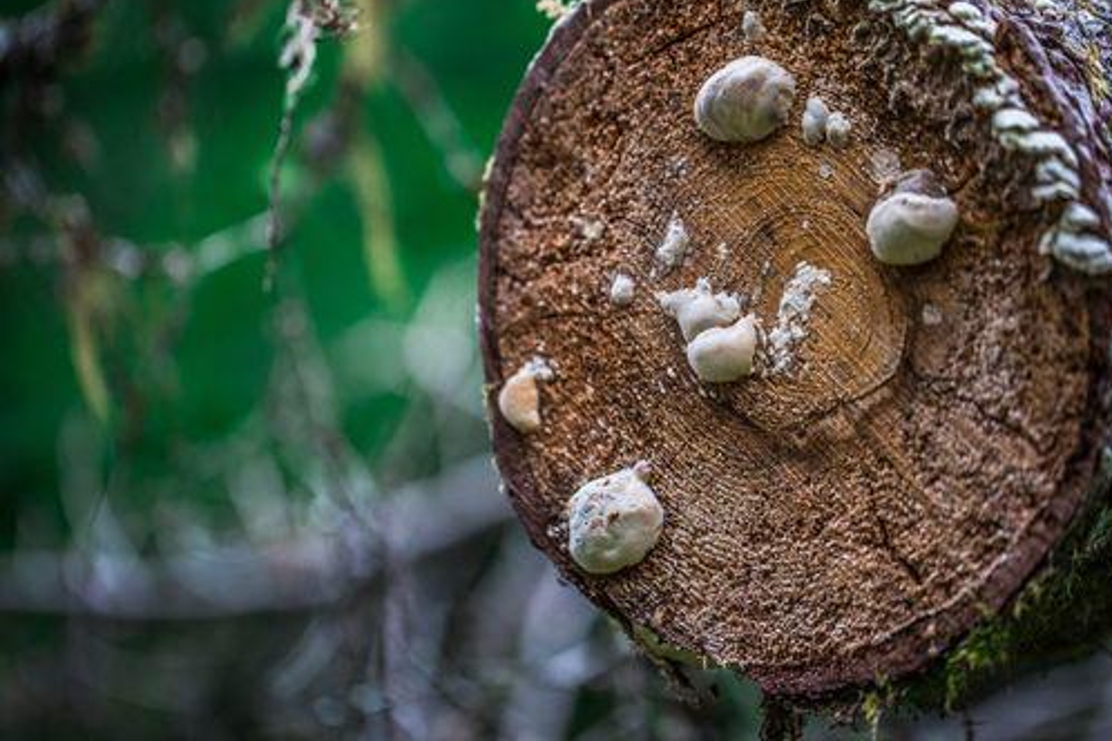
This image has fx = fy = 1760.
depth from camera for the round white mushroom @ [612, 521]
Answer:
67.3 centimeters
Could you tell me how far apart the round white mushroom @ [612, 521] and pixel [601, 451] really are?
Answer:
3.5 centimeters
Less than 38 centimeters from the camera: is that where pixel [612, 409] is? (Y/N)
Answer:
N
